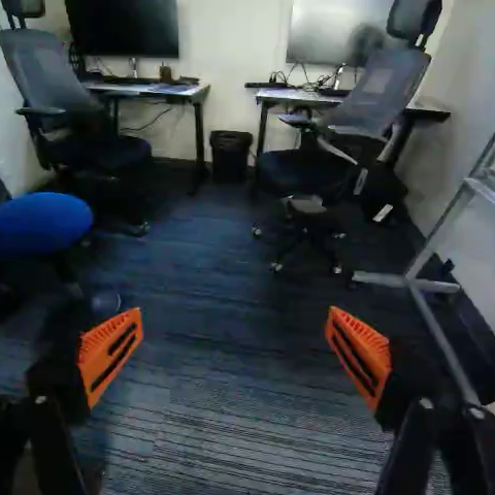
the bin physical width: 0.31 m.
the blue stool to the bin dist: 1.74 m.
which nearer the doorway stand desks or the bin: The doorway stand desks.
distance camera to the blue stool: 0.76 m.
